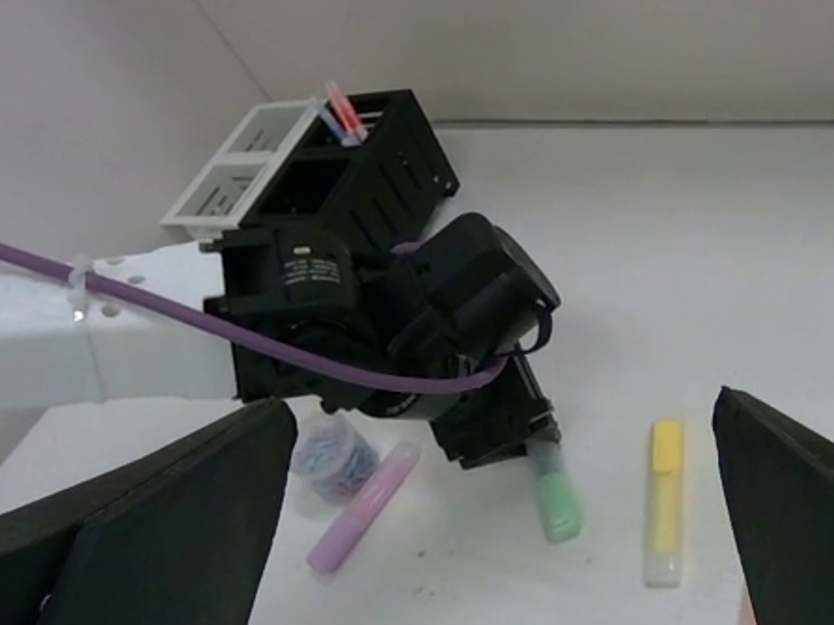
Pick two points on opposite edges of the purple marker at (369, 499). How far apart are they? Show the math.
Actual span: about 11.9 cm
Edges: (317, 569), (411, 444)
Span in pixels = sqrt((411 - 317)^2 + (569 - 444)^2) = 156 px
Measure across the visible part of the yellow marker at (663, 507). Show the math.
Actual span: about 11.7 cm
Edges: (662, 586), (666, 419)
Span in pixels = sqrt((666 - 662)^2 + (586 - 419)^2) = 167 px
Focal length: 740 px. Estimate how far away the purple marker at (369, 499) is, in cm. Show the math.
Distance from the camera = focal length * actual span / span in pixels = 740 * 11.9 / 156 = 56.4 cm
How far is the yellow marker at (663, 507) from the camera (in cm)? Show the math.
Distance from the camera = focal length * actual span / span in pixels = 740 * 11.7 / 167 = 51.8 cm
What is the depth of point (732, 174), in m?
0.692
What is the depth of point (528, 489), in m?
0.552
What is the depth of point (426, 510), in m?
0.569
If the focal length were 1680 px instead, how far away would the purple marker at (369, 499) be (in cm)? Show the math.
Distance from the camera = focal length * actual span / span in pixels = 1680 * 11.9 / 156 = 128.2 cm
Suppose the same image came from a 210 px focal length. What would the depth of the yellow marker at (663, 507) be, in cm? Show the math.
Distance from the camera = focal length * actual span / span in pixels = 210 * 11.7 / 167 = 14.7 cm
